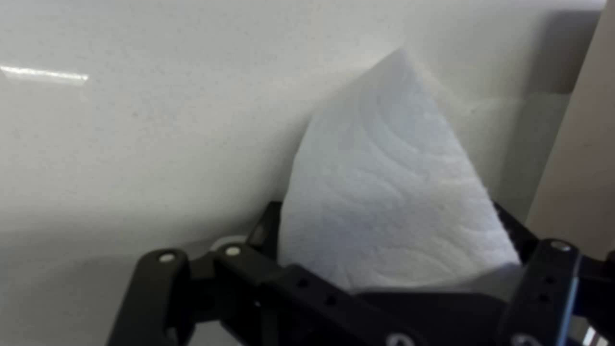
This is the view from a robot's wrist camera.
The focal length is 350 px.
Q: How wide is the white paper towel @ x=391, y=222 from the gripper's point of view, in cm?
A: approx. 7.5 centimeters
